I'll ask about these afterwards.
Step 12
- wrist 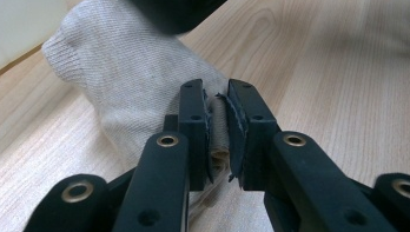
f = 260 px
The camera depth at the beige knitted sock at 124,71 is 9.0 cm.
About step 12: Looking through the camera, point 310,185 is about 5.2 cm away.
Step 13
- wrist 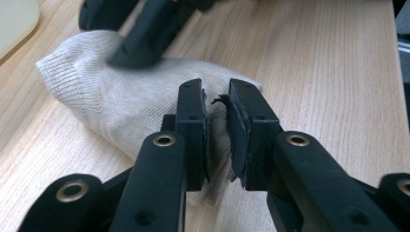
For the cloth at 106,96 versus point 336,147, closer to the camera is the cloth at 106,96.
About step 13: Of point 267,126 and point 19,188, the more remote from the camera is point 19,188.
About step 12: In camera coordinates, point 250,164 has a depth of 7.4 cm.
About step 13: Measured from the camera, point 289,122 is 13.6 cm away.
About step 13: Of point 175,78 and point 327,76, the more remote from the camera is point 327,76.
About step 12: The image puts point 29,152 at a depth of 11.7 cm.
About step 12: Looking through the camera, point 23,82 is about 13.7 cm away.
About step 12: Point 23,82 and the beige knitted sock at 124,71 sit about 8.6 cm from each other.
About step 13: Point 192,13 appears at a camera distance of 10.7 cm.
